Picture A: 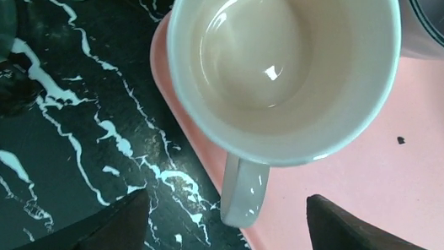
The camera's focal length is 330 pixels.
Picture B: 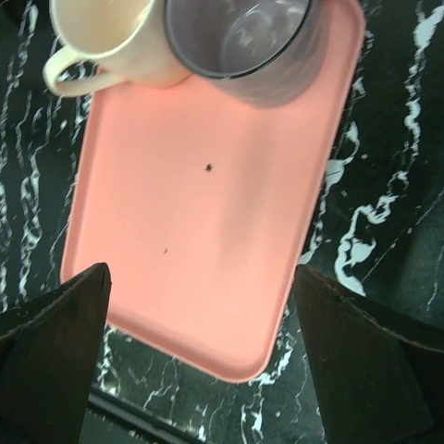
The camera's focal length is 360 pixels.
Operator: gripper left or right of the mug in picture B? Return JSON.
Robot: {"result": "right"}
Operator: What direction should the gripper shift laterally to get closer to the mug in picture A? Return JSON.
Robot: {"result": "right"}
